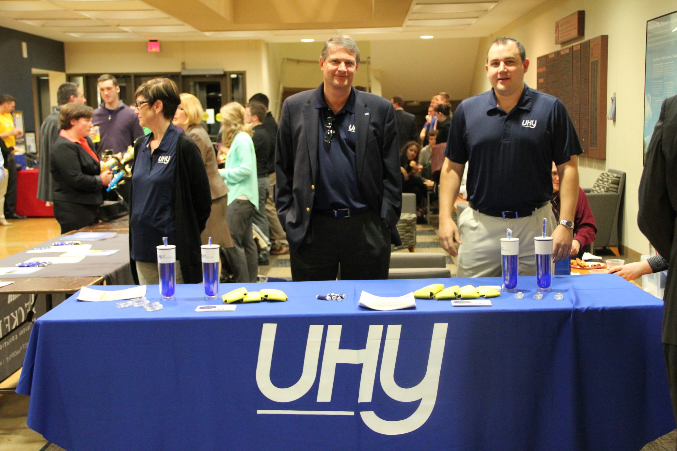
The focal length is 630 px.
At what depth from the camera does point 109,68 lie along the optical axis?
12938mm

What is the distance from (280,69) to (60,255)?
39.8 feet

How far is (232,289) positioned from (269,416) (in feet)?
1.85

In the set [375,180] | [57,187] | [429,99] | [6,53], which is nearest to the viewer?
[375,180]

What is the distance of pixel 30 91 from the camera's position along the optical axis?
11445 mm

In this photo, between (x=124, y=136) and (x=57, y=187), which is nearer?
(x=57, y=187)

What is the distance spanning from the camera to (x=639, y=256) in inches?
239

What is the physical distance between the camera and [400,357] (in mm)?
2145

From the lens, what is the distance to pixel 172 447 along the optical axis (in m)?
2.19

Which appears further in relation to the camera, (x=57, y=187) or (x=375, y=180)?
(x=57, y=187)

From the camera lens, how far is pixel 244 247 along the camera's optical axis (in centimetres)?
502

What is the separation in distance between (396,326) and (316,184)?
852 millimetres

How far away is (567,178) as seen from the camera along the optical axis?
2617 millimetres

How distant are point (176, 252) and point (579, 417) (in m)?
1.82

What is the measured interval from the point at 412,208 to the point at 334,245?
11.1 ft

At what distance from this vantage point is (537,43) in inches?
376

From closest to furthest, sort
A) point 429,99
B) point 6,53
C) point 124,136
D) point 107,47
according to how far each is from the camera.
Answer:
point 124,136 < point 6,53 < point 107,47 < point 429,99

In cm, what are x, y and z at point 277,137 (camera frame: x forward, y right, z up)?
(288, -28, 41)

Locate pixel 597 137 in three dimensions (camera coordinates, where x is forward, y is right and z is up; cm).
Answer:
(719, 298, 101)

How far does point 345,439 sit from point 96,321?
944 mm

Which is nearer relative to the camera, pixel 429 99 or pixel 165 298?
pixel 165 298

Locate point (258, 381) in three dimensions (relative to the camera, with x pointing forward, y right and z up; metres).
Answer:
(2.15, -0.27, -0.54)

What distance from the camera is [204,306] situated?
2229 mm
